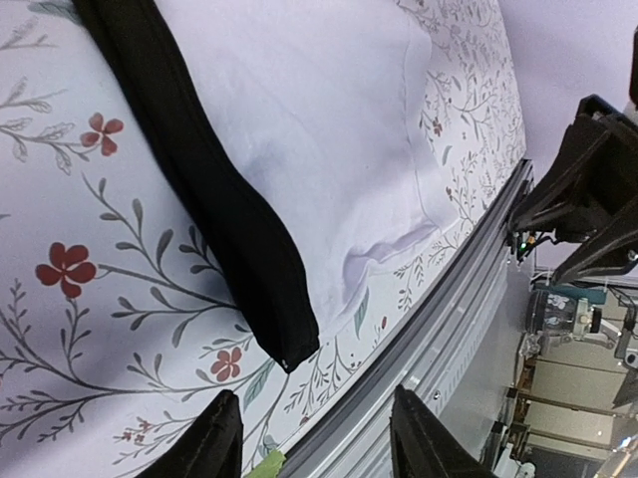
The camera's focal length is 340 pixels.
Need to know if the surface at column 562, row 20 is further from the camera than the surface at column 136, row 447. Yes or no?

yes

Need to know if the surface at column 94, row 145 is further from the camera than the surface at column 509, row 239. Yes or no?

no

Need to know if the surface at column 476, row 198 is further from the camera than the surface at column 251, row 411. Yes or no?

yes

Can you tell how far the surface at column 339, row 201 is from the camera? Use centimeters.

17.7 cm

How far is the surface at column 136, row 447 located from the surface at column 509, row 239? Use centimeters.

53.8 cm

